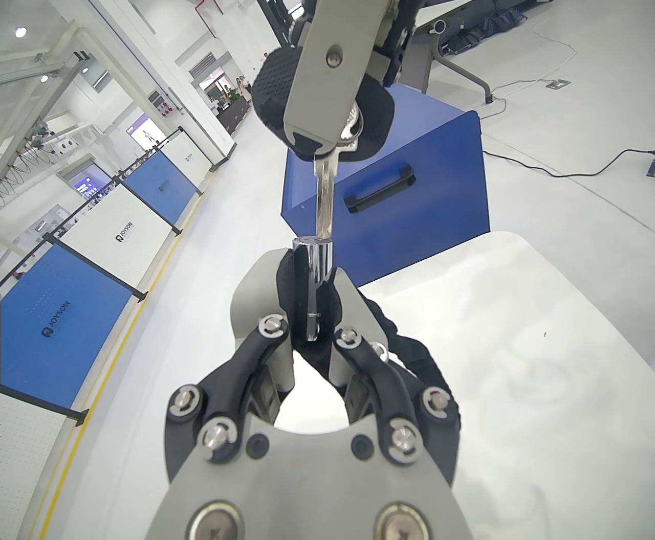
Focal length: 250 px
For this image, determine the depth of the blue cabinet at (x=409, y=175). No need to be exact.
around 0.5 metres
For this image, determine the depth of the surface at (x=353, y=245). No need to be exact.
around 0.6 metres
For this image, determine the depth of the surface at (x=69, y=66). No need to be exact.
around 4.1 metres
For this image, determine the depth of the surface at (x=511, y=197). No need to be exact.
around 1.3 metres
